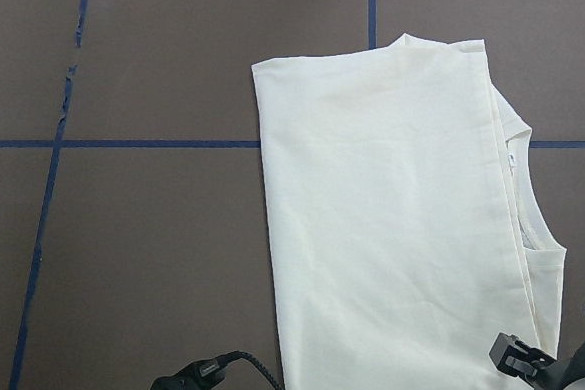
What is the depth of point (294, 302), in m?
0.806
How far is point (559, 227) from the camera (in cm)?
85.8
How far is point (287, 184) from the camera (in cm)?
86.0
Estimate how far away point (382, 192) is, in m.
0.868
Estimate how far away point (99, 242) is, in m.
0.850
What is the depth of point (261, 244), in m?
0.848
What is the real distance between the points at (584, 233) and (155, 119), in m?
0.565
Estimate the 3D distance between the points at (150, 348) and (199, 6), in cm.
47.9
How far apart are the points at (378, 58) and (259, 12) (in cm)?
19.6
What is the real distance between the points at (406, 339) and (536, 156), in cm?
29.3
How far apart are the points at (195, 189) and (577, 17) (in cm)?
57.0
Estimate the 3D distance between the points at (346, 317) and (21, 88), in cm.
53.9
